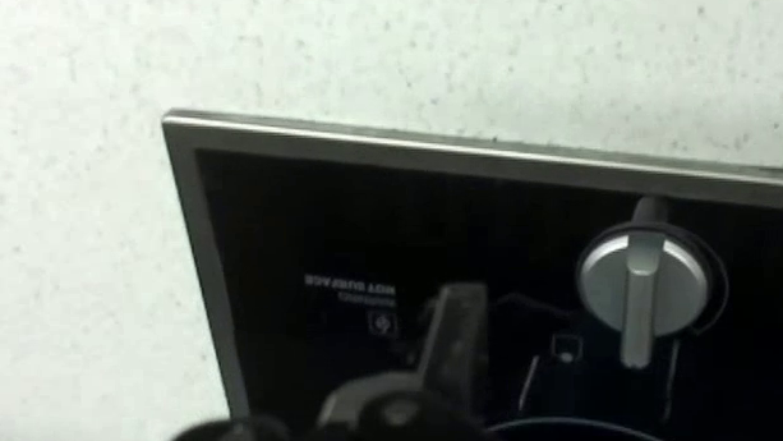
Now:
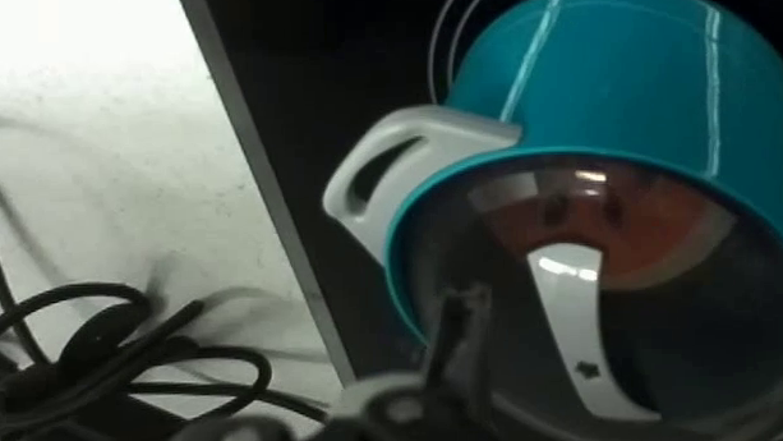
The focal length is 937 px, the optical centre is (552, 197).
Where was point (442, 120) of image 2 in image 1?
out of view
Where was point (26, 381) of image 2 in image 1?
out of view
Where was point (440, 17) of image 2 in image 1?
out of view
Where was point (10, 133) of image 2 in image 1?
out of view
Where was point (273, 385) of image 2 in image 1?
out of view
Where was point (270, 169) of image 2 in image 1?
out of view
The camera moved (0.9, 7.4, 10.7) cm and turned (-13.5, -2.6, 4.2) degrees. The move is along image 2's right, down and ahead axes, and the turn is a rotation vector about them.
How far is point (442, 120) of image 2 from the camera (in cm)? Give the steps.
In image 1: out of view, so can't triangulate
Estimated depth ≈ 20.7 cm
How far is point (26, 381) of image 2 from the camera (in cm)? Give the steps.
In image 1: out of view, so can't triangulate
Estimated depth ≈ 41.3 cm
